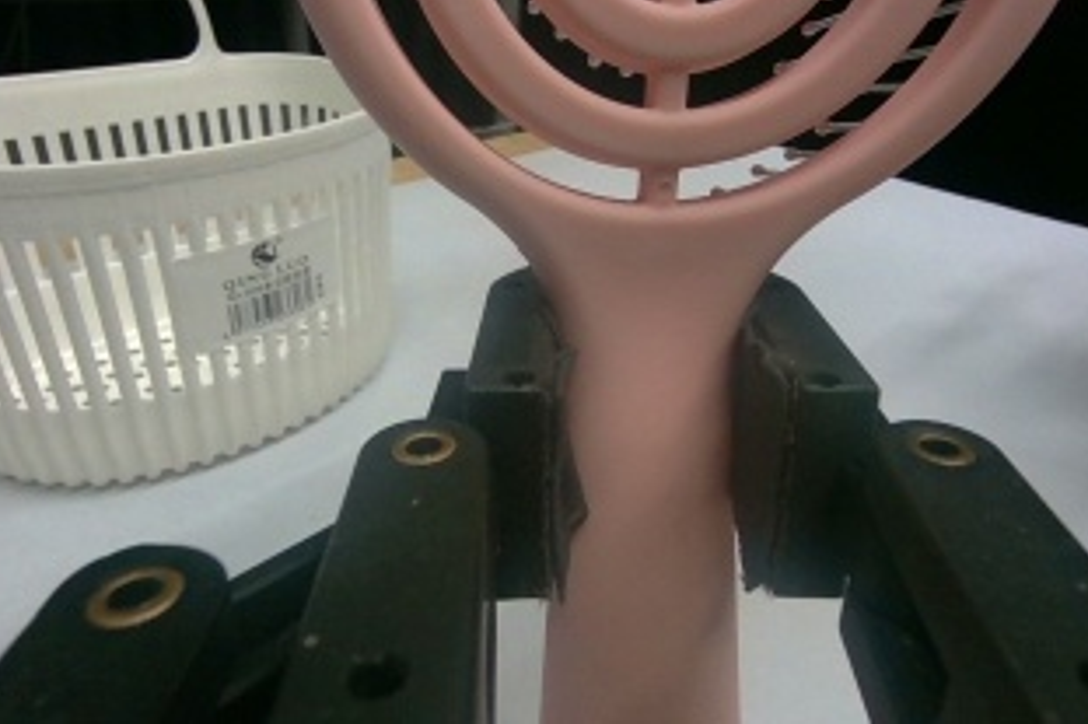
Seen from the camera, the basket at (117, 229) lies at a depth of 18.4 cm.
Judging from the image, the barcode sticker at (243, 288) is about 4.4 cm long.
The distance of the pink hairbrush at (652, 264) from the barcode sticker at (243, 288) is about 16.0 cm.
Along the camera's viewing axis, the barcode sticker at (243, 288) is 21.1 cm out.
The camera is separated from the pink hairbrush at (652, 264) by 8.5 cm.
